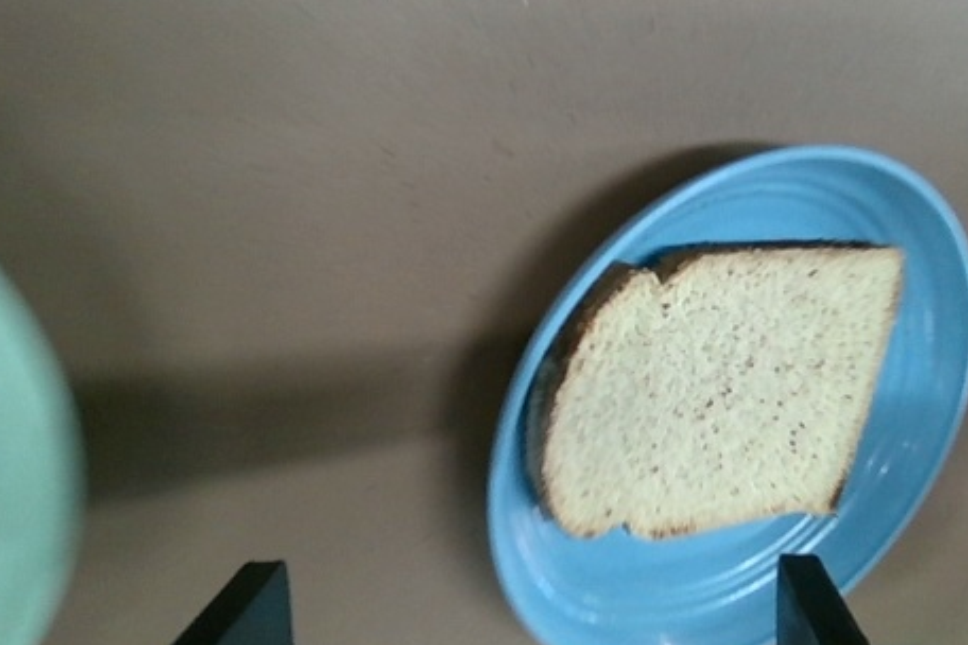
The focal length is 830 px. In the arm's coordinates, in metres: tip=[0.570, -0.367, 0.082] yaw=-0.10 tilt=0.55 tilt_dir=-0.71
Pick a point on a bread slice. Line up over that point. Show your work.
Bread slice: pixel (703, 393)
Spot straight below the gripper: (413, 376)
Offset right in the image ≈ 0.087 m
Offset up in the image ≈ -0.020 m
Image right, in the arm's axes = (cos(yaw), sin(yaw)) = (cos(-0.10), sin(-0.10)) = (0.995, -0.100)
Image up, in the arm's axes = (-sin(yaw), cos(yaw)) = (0.100, 0.995)
Move = offset right × image right + offset up × image up = 0.087 × (0.995, -0.100) + (-0.020) × (0.100, 0.995) = (0.085, -0.029) m
Goal = tip + move = (0.570, -0.367) + (0.085, -0.029) = (0.655, -0.396) m
Length of the move = √(0.085² + (-0.029)²) = 0.090 m
Already lined up (within 0.02 m)? 0.090 ≥ 0.02, so no
